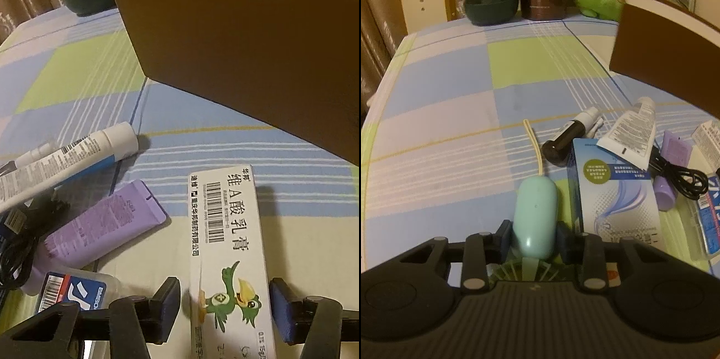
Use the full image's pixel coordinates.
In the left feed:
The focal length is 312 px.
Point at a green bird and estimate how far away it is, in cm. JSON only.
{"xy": [223, 303], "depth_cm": 12.3}
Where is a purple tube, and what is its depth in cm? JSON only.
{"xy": [104, 226], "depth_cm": 18.8}
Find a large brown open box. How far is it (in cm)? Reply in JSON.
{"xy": [329, 88], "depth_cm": 16.0}
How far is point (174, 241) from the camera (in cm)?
19.2
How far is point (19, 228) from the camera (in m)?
0.188
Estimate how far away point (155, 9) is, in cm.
18.9
